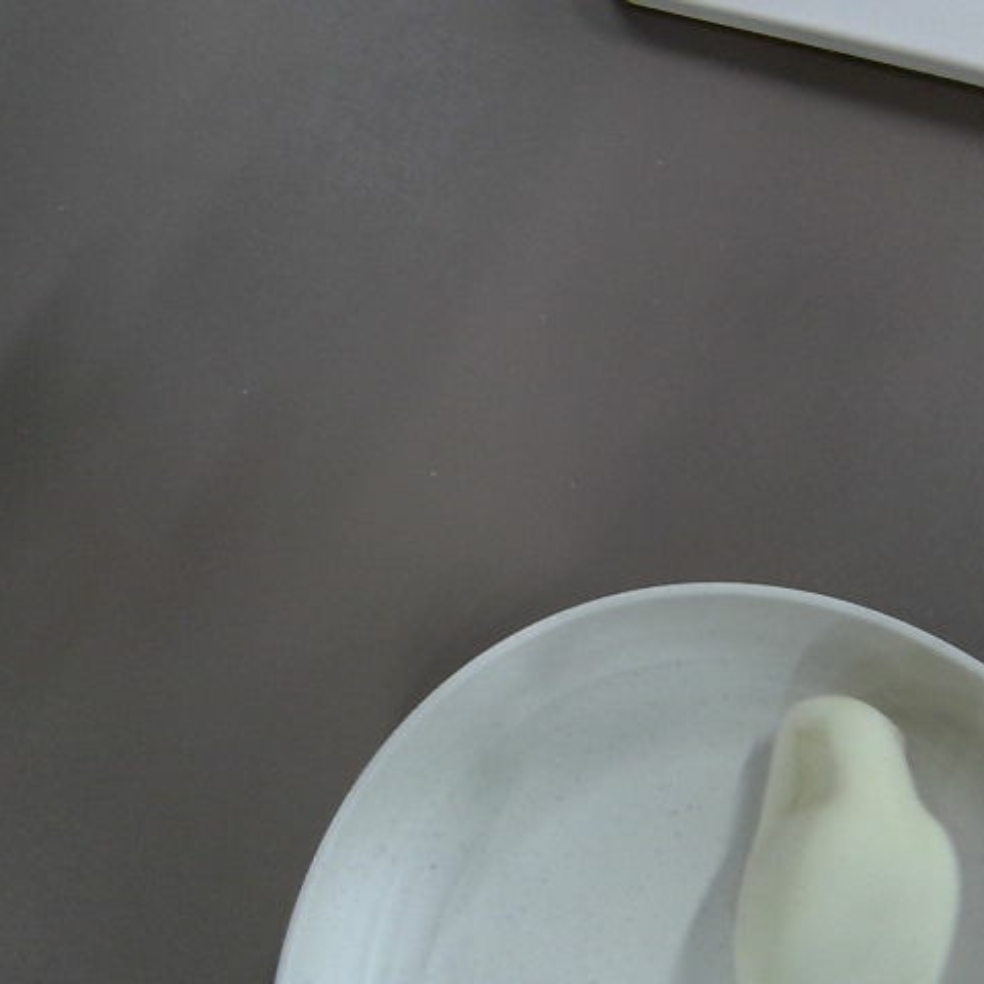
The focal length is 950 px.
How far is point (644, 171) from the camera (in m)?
0.318
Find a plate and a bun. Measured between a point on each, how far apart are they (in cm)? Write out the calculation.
Plate: pixel (531, 821), depth ≈ 24.1 cm
Bun: pixel (851, 862), depth ≈ 22.0 cm
Gap in the image plane ≈ 7.5 cm
Depth gap = 24.1 - 22.0 = 2.1 cm
Total distance = √(gap in the image plane² + depth gap²) = √(7.5² + 2.1²) = 7.8 cm
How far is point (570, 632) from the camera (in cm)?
23.2
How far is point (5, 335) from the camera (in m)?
0.372
